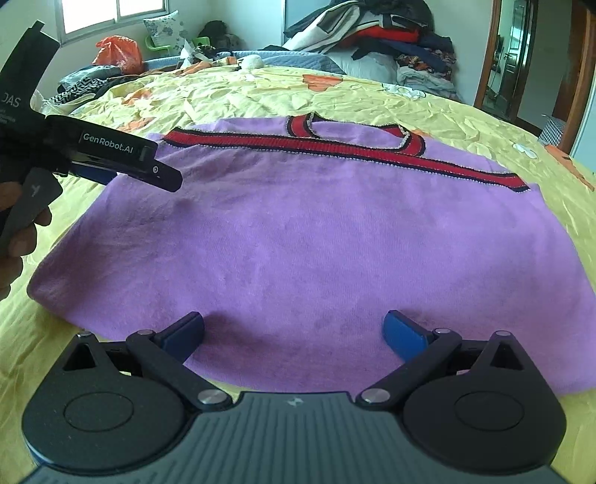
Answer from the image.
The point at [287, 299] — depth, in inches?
I'd estimate 6.5 in.
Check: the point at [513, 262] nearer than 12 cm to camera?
no
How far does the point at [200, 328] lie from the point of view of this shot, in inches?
The depth is 4.9 in.
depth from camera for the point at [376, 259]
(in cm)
Close to 18.4 cm.
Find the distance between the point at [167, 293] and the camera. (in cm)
16.6 cm, roughly.
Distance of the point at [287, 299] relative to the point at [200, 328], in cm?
I get 5.8 cm.
